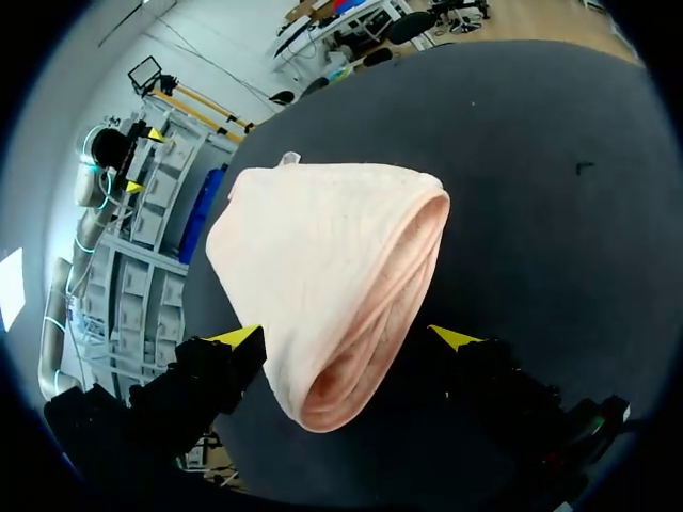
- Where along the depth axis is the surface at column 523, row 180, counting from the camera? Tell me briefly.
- Around 0.103 metres.
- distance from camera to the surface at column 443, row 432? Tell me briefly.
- Close to 0.090 metres.
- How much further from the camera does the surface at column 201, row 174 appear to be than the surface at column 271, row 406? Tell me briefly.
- by 1.453 metres
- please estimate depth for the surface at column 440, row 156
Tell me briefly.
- The surface at column 440, row 156 sits about 0.152 metres away.
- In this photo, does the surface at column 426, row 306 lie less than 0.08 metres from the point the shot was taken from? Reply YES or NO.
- NO
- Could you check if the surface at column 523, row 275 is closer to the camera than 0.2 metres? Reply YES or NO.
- YES
